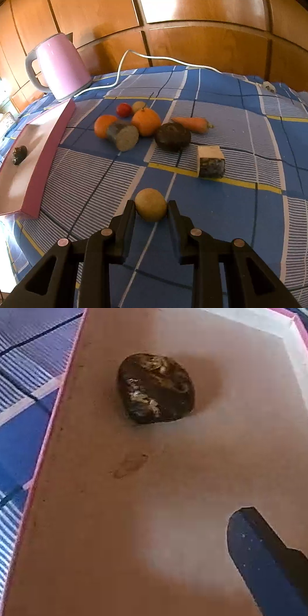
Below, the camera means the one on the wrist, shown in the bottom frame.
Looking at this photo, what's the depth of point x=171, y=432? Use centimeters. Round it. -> 22cm
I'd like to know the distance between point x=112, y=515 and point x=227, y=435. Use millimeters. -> 96mm
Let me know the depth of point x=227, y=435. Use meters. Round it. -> 0.23m
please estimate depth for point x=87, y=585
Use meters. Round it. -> 0.15m
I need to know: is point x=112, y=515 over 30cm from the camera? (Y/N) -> N
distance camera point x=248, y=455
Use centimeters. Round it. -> 23cm
